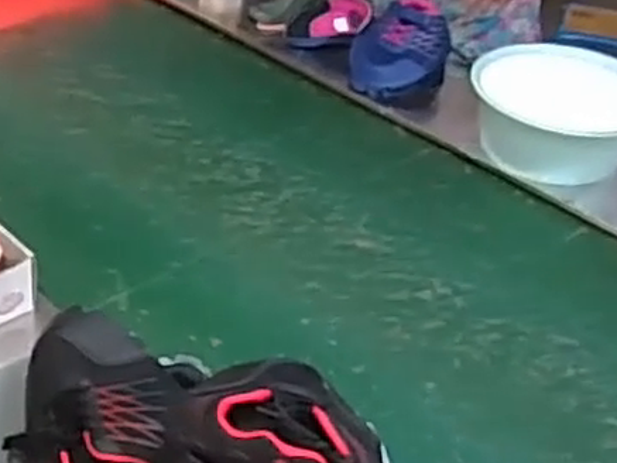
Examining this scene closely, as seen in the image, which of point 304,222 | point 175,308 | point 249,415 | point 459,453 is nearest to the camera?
point 249,415

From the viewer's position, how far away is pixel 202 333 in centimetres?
126.4

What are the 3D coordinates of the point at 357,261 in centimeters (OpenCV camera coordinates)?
(7.4, 4.6, 144.1)

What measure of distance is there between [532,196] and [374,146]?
12.09 inches

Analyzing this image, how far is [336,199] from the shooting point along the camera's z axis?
161.5cm

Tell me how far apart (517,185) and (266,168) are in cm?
44.3

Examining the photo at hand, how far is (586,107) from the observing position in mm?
1681

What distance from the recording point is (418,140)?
5.820 ft

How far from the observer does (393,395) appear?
121.5cm

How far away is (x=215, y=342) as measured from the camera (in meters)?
1.25

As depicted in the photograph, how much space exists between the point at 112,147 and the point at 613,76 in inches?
34.41

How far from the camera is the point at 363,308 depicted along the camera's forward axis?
1347 millimetres

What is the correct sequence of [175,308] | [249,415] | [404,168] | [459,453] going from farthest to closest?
[404,168] → [175,308] → [459,453] → [249,415]

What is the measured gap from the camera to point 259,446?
2.506 ft

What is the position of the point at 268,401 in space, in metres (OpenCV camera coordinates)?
(-0.034, 0.145, 0.800)

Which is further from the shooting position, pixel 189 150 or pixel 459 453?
pixel 189 150

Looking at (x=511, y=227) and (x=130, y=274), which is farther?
(x=511, y=227)

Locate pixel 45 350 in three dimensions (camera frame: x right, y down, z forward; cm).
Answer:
(-26.5, 12.1, 93.6)

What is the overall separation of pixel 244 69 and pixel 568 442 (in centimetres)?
107.8

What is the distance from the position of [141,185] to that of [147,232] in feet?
0.46

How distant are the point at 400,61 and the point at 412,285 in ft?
2.01

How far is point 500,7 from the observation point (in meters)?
2.38

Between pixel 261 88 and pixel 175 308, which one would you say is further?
pixel 261 88
